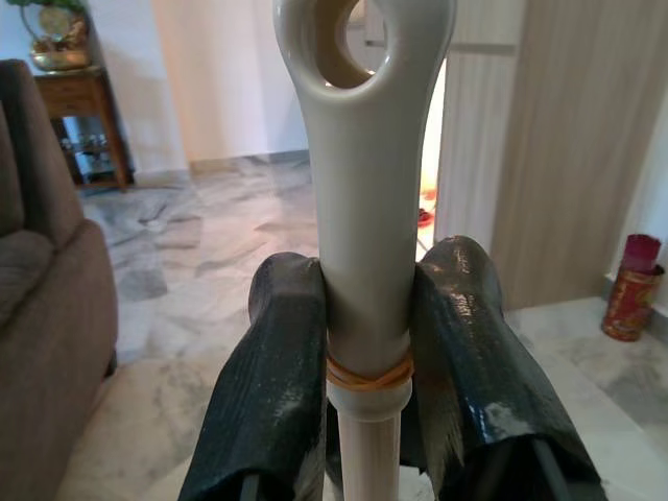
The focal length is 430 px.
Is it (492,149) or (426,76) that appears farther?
(492,149)

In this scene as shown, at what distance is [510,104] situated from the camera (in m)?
1.039

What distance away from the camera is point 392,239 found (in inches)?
3.16

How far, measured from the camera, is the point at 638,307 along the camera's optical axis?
1158mm

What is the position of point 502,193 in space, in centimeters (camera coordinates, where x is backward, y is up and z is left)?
(-115.1, 14.9, -45.2)

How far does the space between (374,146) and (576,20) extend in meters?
1.133

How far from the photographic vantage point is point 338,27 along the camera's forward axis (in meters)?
0.070

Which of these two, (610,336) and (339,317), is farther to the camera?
(610,336)

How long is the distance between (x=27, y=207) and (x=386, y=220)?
3.391 feet

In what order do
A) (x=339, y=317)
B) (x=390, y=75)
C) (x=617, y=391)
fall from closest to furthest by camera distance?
(x=390, y=75) → (x=339, y=317) → (x=617, y=391)

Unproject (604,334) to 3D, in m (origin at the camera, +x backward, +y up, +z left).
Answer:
(-1.253, -0.255, -0.798)

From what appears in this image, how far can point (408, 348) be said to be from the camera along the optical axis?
97 millimetres

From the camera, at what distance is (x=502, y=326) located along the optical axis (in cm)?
7.1

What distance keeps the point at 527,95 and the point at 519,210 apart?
0.314 metres

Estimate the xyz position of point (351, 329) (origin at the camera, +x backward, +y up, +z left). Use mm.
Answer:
(-92, -17, -3)

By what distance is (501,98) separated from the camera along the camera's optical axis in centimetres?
108.2

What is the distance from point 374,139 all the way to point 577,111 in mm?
1202

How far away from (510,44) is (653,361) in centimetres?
92.0

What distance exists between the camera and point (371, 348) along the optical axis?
0.093 metres

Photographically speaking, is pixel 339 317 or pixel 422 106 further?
pixel 339 317

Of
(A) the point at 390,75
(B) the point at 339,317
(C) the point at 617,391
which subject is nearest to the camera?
(A) the point at 390,75

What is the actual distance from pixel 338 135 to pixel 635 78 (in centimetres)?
128.0

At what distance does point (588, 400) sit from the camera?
1.038 metres
